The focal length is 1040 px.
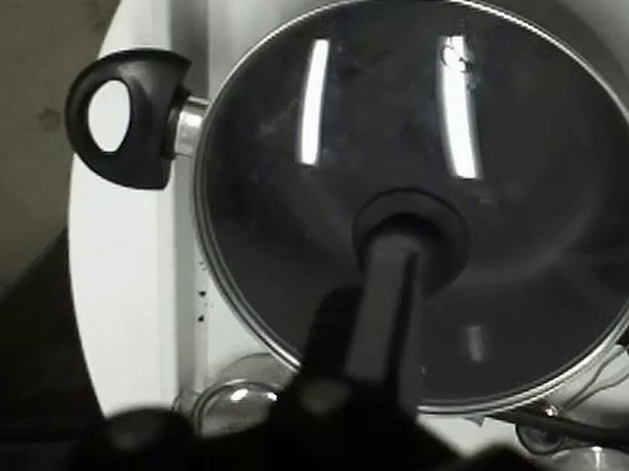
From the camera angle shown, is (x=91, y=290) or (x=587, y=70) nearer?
(x=587, y=70)

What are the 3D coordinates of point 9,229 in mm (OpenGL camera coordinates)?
(-446, 13, -1676)

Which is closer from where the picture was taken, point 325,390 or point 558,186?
point 325,390

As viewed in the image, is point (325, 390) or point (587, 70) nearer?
point (325, 390)

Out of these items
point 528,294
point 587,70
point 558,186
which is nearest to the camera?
point 587,70

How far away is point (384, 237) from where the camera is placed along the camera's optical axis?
507 millimetres

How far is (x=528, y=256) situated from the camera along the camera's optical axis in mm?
549

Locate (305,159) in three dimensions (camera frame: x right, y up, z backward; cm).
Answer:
(-0.3, 4.0, -55.3)

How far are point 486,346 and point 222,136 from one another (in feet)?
0.620

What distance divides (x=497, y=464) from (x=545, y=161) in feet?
1.422

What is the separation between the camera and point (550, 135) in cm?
50.8

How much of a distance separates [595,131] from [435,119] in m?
0.081

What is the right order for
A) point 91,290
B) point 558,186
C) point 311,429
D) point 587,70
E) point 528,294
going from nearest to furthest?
1. point 311,429
2. point 587,70
3. point 558,186
4. point 528,294
5. point 91,290

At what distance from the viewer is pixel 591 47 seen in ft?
1.725

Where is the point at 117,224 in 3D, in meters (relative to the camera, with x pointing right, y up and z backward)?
(-0.131, 0.008, -0.751)

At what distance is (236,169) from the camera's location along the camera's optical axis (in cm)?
57.2

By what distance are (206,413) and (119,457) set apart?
2.215 feet

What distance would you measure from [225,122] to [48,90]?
103.9cm

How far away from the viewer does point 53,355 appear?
4.420 ft

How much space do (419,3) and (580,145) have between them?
4.19 inches

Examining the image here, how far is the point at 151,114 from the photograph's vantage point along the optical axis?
1.873 feet

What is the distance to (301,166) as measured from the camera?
1.823 feet

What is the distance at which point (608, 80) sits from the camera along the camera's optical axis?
47.8 centimetres
